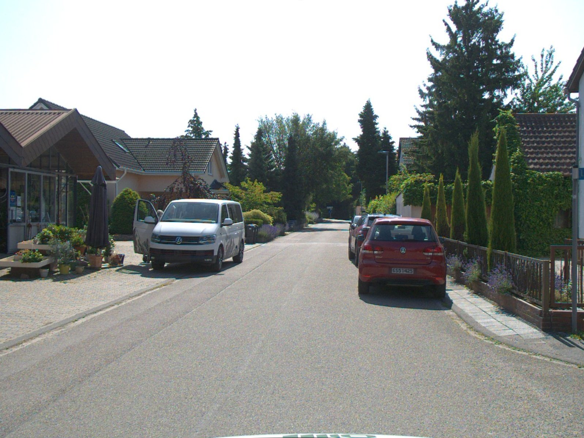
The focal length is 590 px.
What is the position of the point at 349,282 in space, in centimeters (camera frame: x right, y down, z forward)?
(133, 139, 1357)

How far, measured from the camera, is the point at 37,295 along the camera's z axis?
11535 mm

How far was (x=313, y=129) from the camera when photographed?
60.4m

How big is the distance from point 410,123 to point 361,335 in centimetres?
5507

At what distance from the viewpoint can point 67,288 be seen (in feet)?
41.4

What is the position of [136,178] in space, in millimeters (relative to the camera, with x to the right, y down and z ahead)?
(-10225, -2540, 38935)

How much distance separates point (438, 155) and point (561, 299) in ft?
135

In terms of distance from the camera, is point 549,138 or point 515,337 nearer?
point 515,337

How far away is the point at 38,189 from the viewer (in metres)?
22.8

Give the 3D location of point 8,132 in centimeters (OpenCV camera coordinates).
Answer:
(-751, -217, 1567)

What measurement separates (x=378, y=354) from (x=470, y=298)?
5.04 meters

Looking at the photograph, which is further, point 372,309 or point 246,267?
point 246,267

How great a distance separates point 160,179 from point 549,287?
110 feet

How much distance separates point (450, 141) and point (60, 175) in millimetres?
33608

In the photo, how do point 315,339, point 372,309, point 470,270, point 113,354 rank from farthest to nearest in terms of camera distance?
point 470,270, point 372,309, point 315,339, point 113,354

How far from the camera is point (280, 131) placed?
6078 cm

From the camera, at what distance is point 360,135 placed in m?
62.6

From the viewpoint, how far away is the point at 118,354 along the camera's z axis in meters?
6.85

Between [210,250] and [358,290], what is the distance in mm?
4922

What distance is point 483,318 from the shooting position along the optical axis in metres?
9.24

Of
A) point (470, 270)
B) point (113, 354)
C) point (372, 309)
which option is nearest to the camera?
point (113, 354)

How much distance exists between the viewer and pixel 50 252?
1495 cm

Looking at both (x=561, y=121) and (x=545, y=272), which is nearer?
(x=545, y=272)
